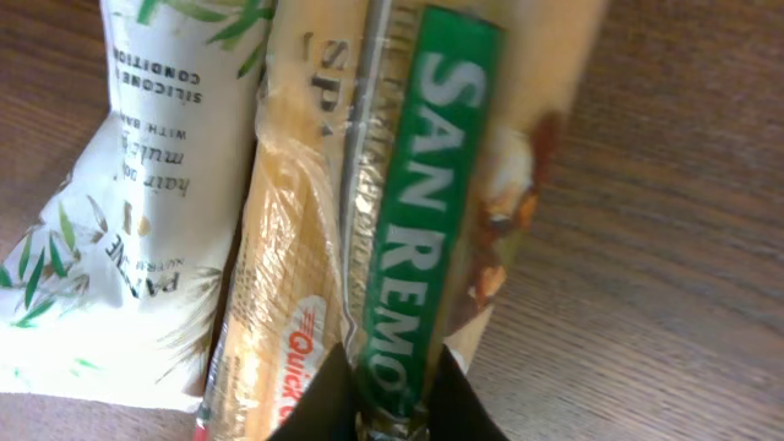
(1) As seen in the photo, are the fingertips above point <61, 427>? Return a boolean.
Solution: true
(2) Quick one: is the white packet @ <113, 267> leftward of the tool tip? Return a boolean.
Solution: true
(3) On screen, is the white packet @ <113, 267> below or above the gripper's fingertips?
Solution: above
